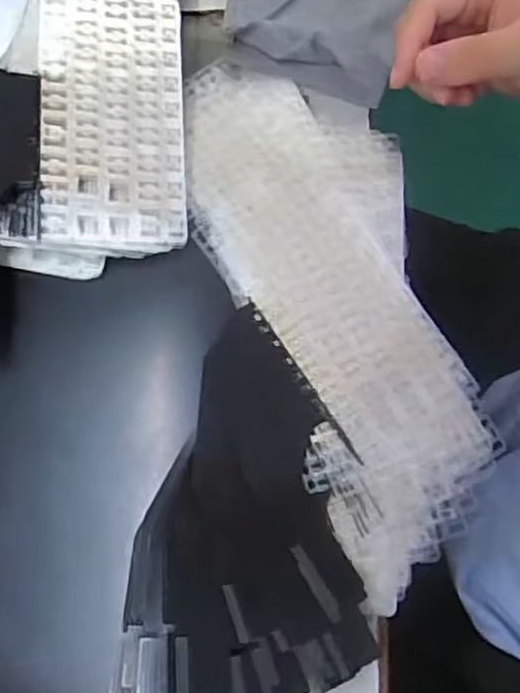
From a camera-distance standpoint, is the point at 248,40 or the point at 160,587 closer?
the point at 160,587

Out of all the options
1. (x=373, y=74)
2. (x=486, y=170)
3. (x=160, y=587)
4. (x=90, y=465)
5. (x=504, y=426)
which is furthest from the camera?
(x=486, y=170)

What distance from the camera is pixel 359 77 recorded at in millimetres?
395

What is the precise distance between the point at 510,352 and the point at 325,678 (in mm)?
338

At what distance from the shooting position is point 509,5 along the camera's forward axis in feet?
1.058

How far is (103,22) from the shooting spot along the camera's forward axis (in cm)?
38.8

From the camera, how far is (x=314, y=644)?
308 millimetres

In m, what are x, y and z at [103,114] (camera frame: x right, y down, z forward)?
(-0.087, -0.130, 0.372)

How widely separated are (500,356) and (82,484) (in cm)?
35.9

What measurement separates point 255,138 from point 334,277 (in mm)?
101

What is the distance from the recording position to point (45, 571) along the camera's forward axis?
349mm

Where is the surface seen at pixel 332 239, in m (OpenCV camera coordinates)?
(0.041, -0.060, 0.365)

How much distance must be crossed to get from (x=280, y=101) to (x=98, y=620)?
0.308m

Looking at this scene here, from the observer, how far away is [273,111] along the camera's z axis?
395 millimetres

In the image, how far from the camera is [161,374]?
363mm

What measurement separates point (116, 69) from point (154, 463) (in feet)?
0.735

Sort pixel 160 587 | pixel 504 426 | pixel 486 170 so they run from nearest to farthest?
1. pixel 160 587
2. pixel 504 426
3. pixel 486 170

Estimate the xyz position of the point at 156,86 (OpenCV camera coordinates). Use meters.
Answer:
(-0.059, -0.150, 0.382)

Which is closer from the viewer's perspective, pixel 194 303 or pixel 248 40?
pixel 194 303

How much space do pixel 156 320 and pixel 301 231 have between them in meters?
0.095

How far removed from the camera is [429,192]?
2.186 feet

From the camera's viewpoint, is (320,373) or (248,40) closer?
(320,373)

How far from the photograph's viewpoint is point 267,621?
1.486ft
